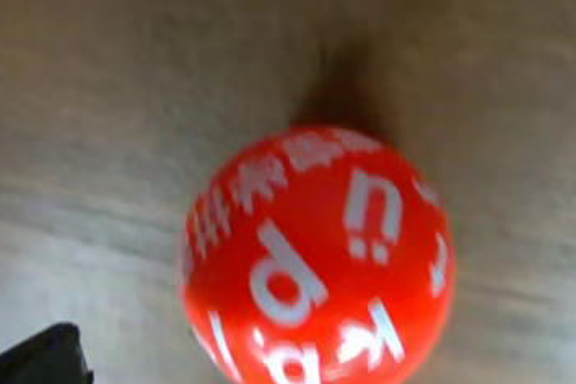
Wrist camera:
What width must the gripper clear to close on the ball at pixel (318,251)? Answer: 0.059 meters.
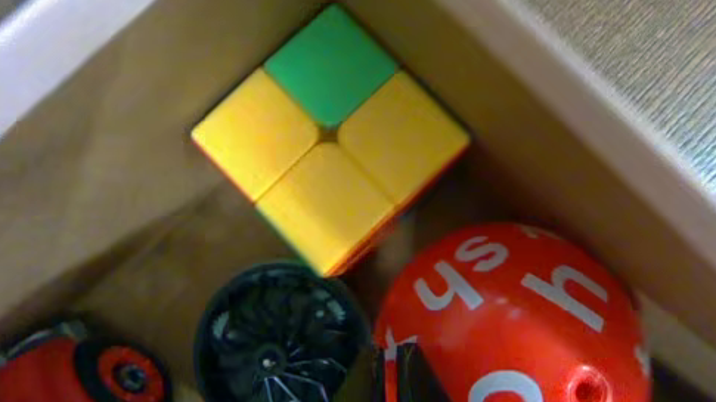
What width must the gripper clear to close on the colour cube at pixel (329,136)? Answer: 0.049 meters.
